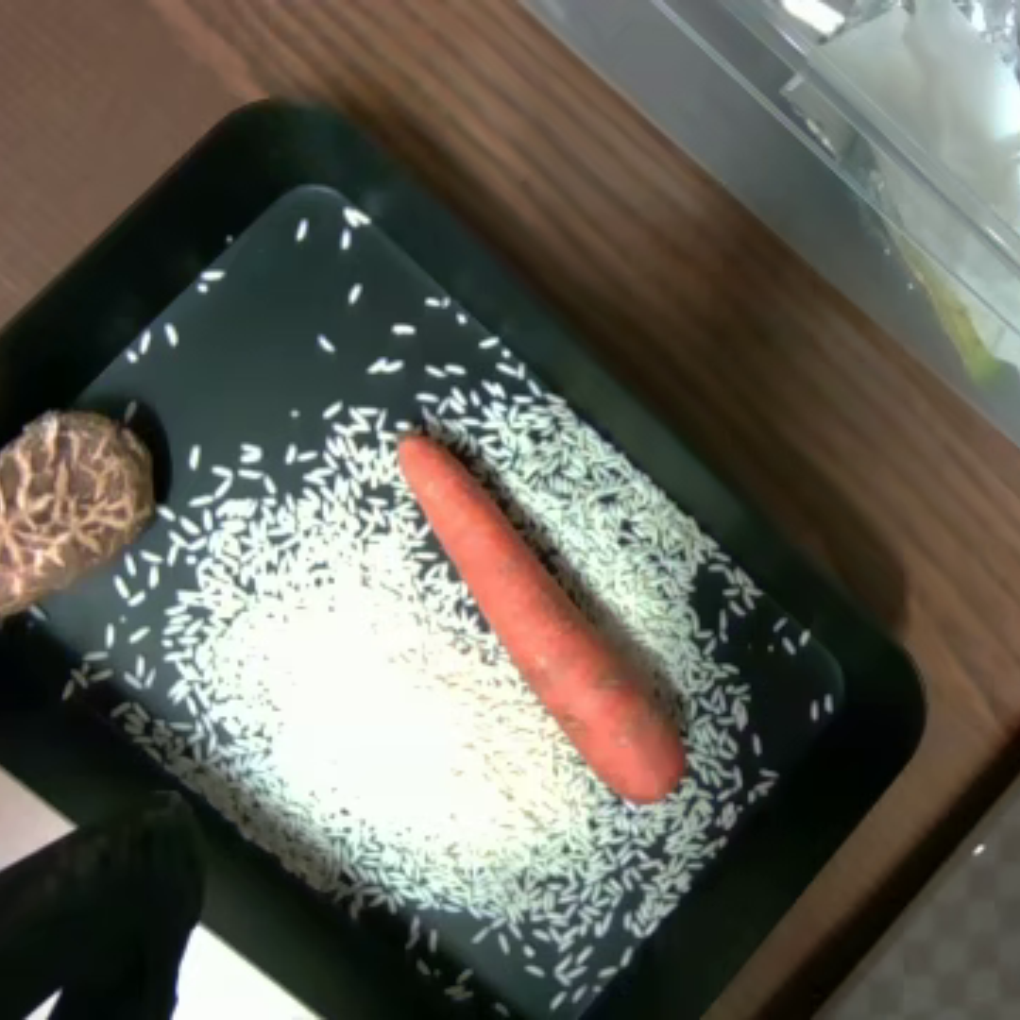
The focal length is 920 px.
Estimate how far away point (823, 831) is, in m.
0.289
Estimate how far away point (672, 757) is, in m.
0.284
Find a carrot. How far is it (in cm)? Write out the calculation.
Pixel: (590, 684)
Edge pixels: (405, 436), (670, 790)
Size in the image = √((670 - 405)² + (790 - 436)²) = 442 px
Real size ≈ 13.5 cm
Depth = focal length · real size / size in the image = 920 · 13.5 / 442 = 28.1 cm
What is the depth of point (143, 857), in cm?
8.4
